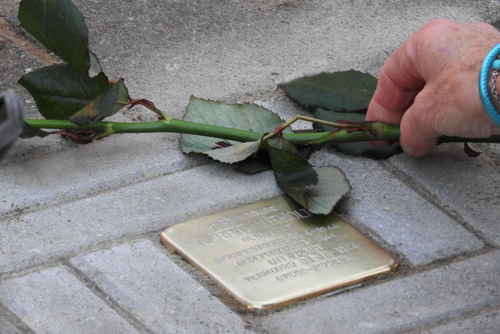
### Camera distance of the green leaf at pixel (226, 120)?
Somewhere near 65.3 cm.

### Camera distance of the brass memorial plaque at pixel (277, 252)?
Somewhere near 57.1 cm.

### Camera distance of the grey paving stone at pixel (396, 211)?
Somewhere near 60.5 cm.

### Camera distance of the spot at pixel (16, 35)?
Somewhere near 75.9 cm.

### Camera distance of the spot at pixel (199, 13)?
Somewhere near 81.2 cm.

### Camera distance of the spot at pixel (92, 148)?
Somewhere near 64.9 cm.

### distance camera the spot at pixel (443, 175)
Maybe 63.4 cm.

